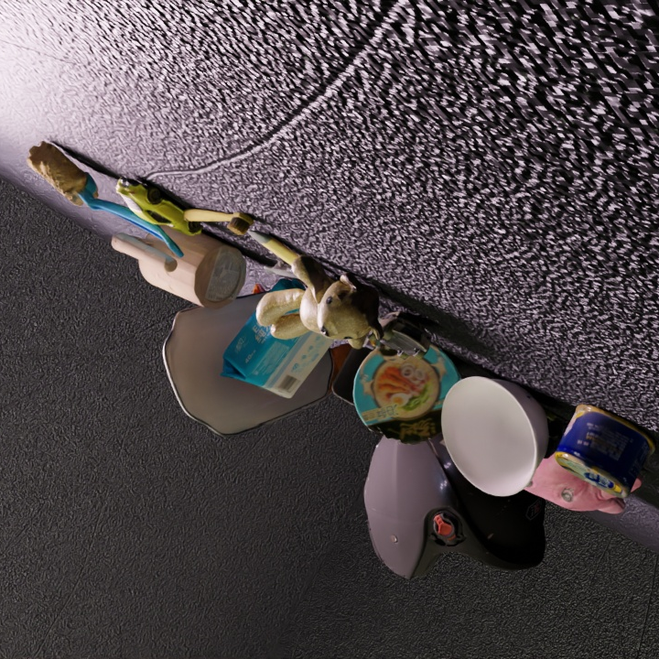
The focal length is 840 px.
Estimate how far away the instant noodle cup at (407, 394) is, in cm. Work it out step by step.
Edge pixels: (354, 379), (460, 379)
Real size ≈ 11.5 cm
Size in the image = 460 - 354 = 106 px
Depth = focal length × real size / size in the image = 840 × 11.5 / 106 = 91.1 cm
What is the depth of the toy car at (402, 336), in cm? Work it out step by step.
Edge pixels: (373, 343), (431, 343)
Real size ≈ 5.2 cm
Size in the image = 431 - 373 = 58 px
Depth = focal length × real size / size in the image = 840 × 5.2 / 58 = 75.3 cm
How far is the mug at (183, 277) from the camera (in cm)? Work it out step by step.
Edge pixels: (114, 235), (240, 290)
Real size ≈ 16.2 cm
Size in the image = √((240 - 114)² + (290 - 235)²) = 137 px
Depth = focal length × real size / size in the image = 840 × 16.2 / 137 = 99.3 cm
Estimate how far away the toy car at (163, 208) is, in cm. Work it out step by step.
Edge pixels: (119, 179), (190, 235)
Real size ≈ 9.6 cm
Size in the image = √((190 - 119)² + (235 - 179)²) = 90 px
Depth = focal length × real size / size in the image = 840 × 9.6 / 90 = 89.6 cm
